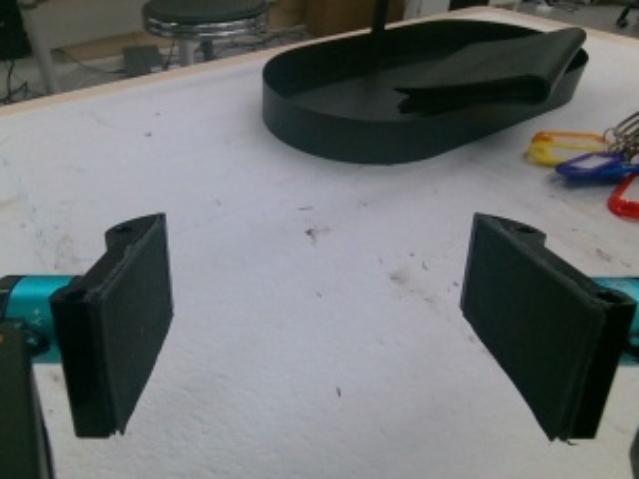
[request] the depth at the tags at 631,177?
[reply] Its depth is about 28.4cm.
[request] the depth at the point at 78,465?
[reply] Its depth is about 13.7cm.
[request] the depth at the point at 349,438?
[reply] Its depth is about 15.3cm.
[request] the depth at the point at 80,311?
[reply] Its depth is about 6.5cm.
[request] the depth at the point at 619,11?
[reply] Its depth is about 321.5cm.
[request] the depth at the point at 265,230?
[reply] Its depth is about 23.6cm.
